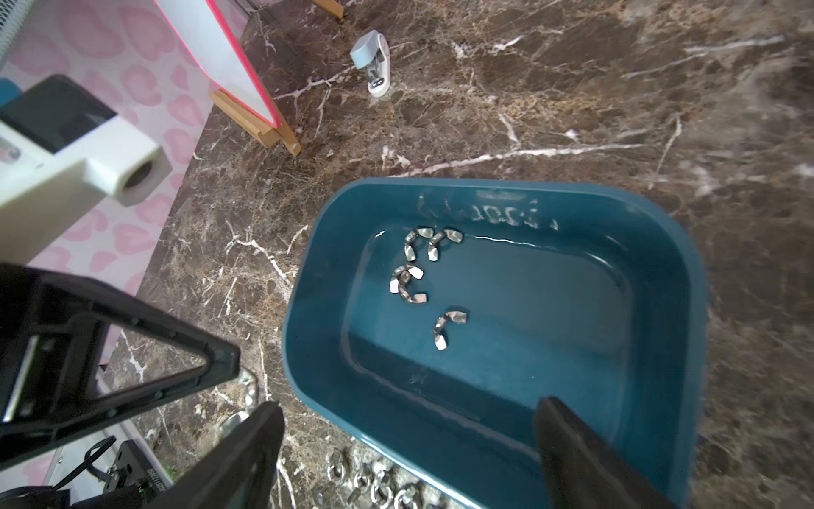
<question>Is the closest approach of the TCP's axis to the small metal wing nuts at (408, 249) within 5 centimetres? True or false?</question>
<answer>True.</answer>
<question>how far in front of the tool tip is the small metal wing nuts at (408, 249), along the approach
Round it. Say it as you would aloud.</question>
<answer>Seventeen centimetres.</answer>
